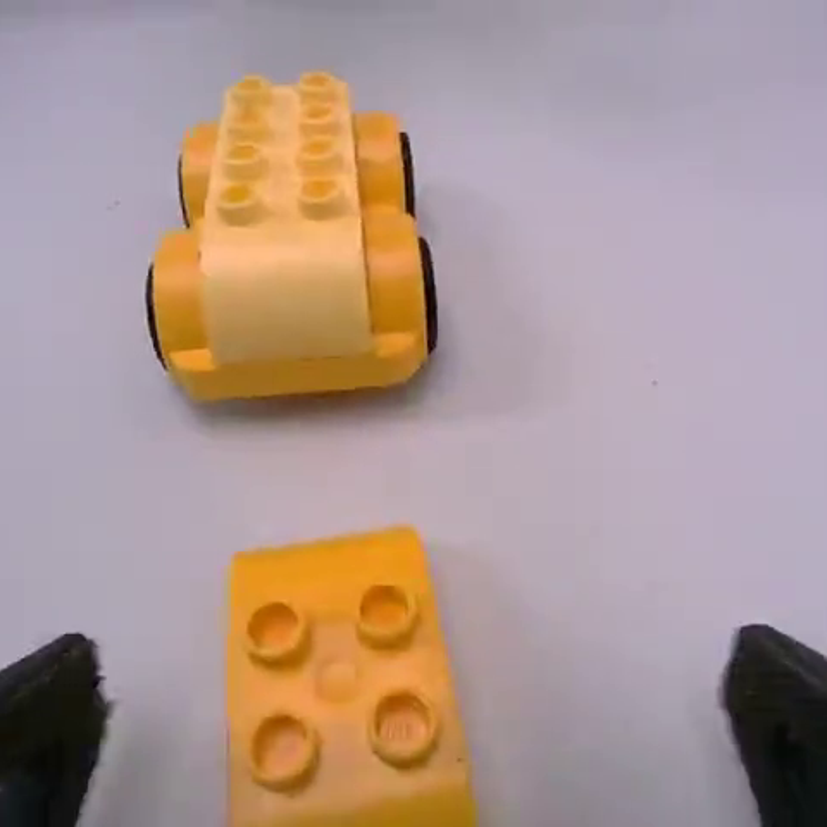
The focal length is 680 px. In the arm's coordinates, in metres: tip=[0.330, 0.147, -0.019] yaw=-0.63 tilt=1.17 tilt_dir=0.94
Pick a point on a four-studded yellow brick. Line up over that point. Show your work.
Four-studded yellow brick: at (350, 691)
Where the gripper would land: (417, 670)
Gap right in the image: about -0.009 m
Gap up in the image: about -0.003 m
Image right, in the arm's axes = (cos(yaw), sin(yaw)) = (cos(-0.63), sin(-0.63)) = (0.808, -0.589)
Image up, in the arm's axes = (-sin(yaw), cos(yaw)) = (0.589, 0.808)
Move = gap right * image right + gap up * image up = -0.009 * (0.808, -0.589) + (-0.003) * (0.589, 0.808) = (-0.009, 0.003) m
Target = tip + move = (0.330, 0.147) + (-0.009, 0.003) = (0.321, 0.150) m
Distance to move = sqrt((-0.009)^2 + 0.003^2) = 0.009 m
Lined up already (within 0.02 m)? 0.009 < 0.02, so yes
